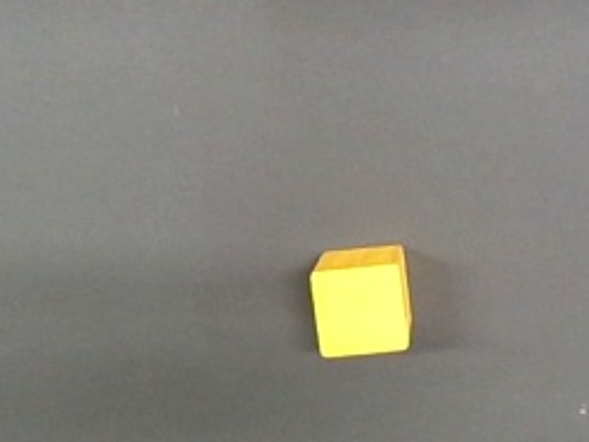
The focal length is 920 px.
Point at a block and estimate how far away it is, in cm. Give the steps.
Location: (363, 303)
Edge pixels: (315, 305), (407, 297)
Size in the image = sqrt((407 - 315)^2 + (305 - 297)^2) = 92 px
Real size: about 5.2 cm
Depth = focal length * real size / size in the image = 920 * 5.2 / 92 = 52.0 cm
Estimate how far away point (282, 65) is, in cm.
55.2
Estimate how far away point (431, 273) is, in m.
0.562
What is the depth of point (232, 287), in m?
0.570
